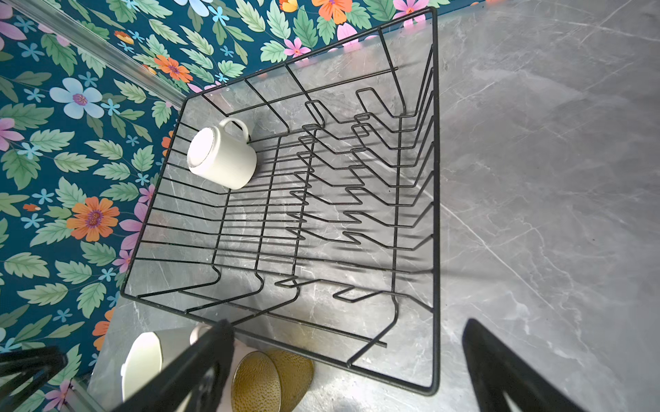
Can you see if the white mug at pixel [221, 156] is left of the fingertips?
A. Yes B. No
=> A
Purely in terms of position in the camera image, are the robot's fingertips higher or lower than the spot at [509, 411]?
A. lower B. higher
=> B
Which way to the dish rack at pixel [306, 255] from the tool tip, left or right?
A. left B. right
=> A
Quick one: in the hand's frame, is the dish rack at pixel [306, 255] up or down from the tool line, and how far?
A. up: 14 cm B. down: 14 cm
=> B
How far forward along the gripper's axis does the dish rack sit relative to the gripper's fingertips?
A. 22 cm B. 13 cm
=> A
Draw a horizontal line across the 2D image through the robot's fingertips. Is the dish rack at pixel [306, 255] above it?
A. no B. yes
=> B
